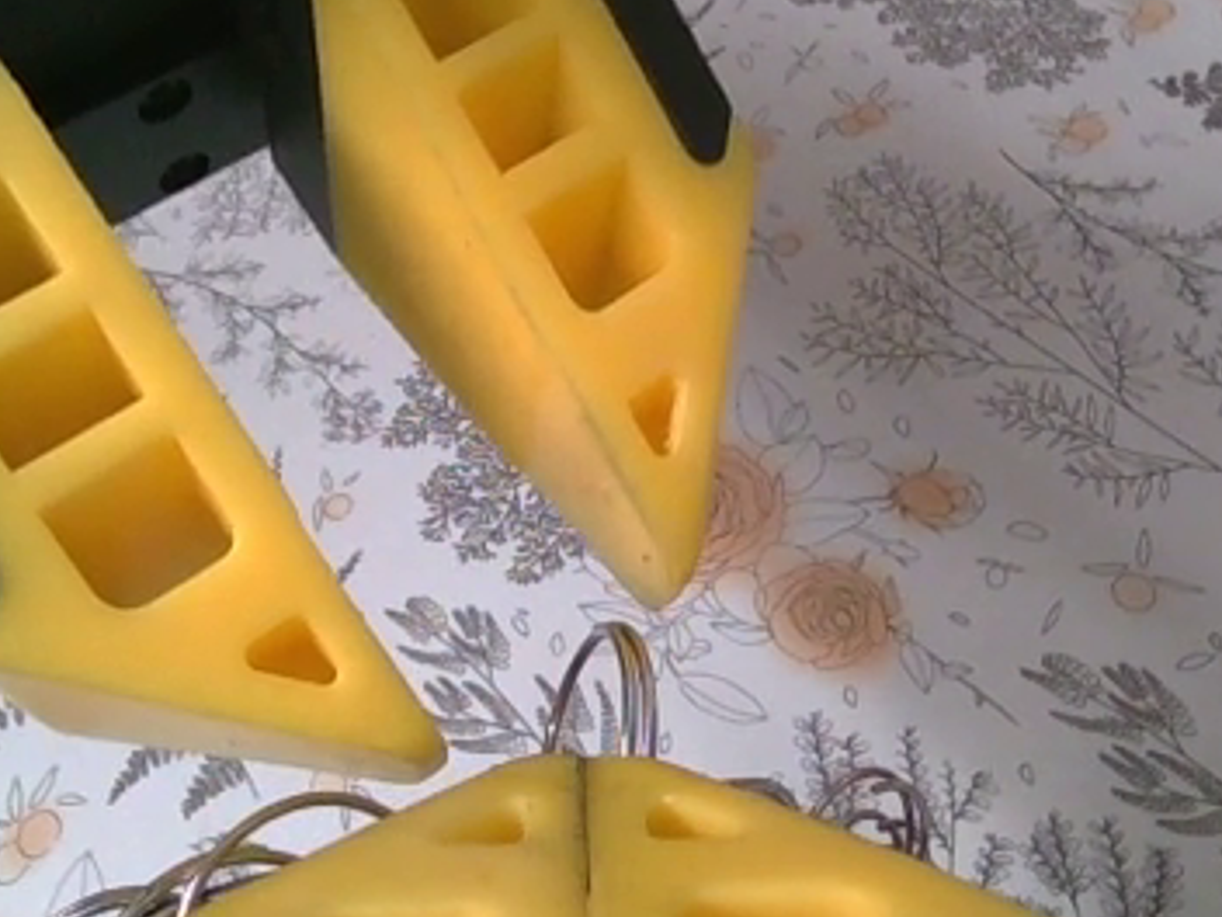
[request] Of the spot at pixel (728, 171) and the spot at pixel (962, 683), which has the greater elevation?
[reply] spot at pixel (728, 171)
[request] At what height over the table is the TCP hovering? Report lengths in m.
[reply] 0.182
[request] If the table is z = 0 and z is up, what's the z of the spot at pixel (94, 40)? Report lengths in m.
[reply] 0.201
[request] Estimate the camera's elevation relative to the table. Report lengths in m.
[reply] 0.273
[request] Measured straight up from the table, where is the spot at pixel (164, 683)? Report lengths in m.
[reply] 0.191
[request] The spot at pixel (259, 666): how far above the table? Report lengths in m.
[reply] 0.187
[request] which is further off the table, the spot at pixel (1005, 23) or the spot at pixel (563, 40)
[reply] spot at pixel (563, 40)
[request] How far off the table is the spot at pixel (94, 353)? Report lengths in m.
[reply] 0.204
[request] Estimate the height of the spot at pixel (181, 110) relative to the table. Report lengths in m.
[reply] 0.185
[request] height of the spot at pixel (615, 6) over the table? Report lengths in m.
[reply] 0.206
